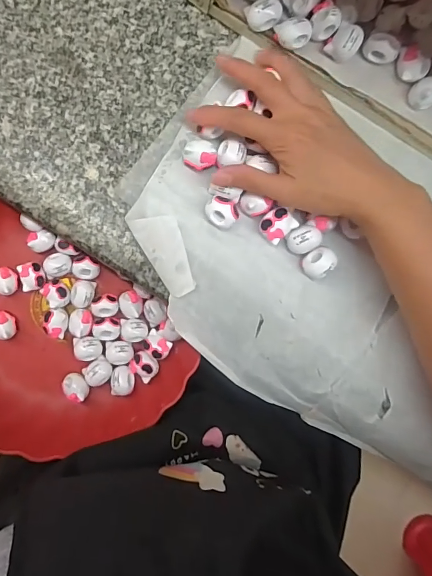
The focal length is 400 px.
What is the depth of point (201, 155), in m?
0.30
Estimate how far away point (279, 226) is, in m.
0.30
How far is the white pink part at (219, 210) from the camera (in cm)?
30.7
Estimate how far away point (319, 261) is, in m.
0.30
